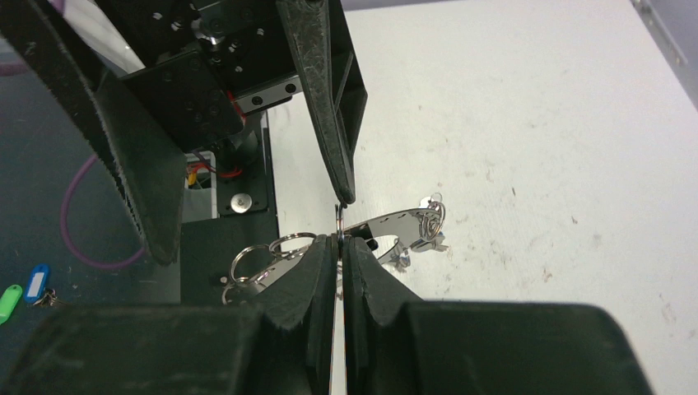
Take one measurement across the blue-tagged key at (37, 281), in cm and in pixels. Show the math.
Real size: about 5.0 cm
Edge pixels: (30, 303), (43, 264)
Size in pixels = sqrt((43 - 30)^2 + (303 - 264)^2) = 41 px
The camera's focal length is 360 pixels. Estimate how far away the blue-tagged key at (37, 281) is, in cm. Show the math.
Distance from the camera = focal length * real size / size in pixels = 360 * 5.0 / 41 = 43.9 cm
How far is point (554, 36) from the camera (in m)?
0.645
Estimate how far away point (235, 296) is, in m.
0.455
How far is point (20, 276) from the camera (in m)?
0.466
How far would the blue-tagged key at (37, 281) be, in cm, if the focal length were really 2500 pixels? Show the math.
Distance from the camera = focal length * real size / size in pixels = 2500 * 5.0 / 41 = 304.9 cm
